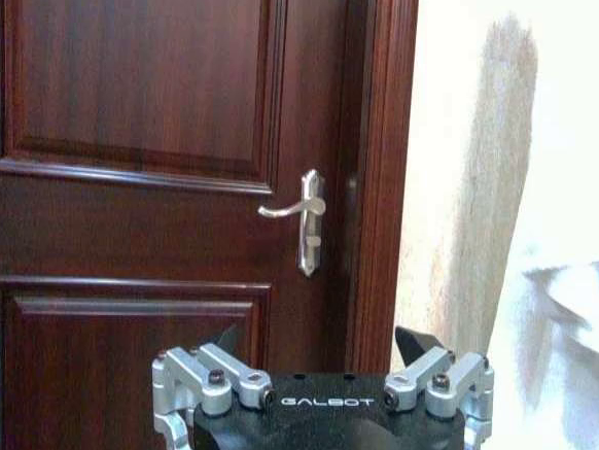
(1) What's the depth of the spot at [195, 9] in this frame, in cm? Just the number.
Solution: 56.3
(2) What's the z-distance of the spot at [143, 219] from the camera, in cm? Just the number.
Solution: 56.1
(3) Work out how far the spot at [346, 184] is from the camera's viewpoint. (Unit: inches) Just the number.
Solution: 23.3
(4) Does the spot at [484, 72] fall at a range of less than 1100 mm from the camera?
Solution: yes
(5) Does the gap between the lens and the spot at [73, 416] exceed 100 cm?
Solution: no
